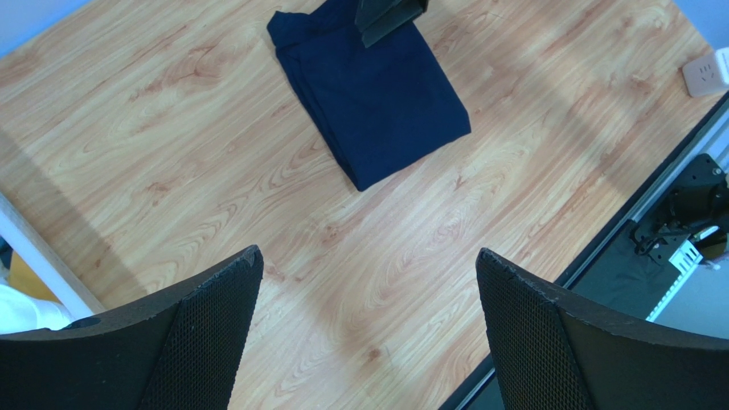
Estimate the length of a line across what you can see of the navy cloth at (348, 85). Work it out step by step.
Physical size ≈ 19.8 cm
Edges: (307, 110), (425, 41)
Size in the image = √((425 − 307)² + (110 − 41)²) = 137 px
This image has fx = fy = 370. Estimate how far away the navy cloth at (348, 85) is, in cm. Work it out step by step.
Depth = focal length × physical size ÷ size in the image = 370 × 19.8 ÷ 137 = 53.5 cm
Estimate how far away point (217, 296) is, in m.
0.105
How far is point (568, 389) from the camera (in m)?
0.079
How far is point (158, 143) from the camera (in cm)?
47.0
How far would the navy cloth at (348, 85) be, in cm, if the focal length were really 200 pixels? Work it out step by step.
Depth = focal length × physical size ÷ size in the image = 200 × 19.8 ÷ 137 = 28.9 cm
